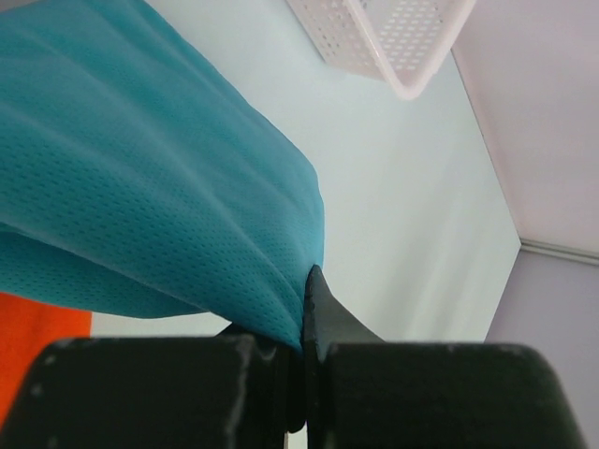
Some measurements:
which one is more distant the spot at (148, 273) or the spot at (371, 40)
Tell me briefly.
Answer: Farther: the spot at (371, 40)
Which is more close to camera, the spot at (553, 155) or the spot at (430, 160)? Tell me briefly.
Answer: The nearer one is the spot at (430, 160).
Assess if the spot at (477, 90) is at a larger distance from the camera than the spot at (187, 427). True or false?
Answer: True.
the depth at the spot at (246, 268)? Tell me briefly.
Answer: 0.096 metres, roughly.
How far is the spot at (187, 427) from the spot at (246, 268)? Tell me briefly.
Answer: Approximately 0.067 metres.
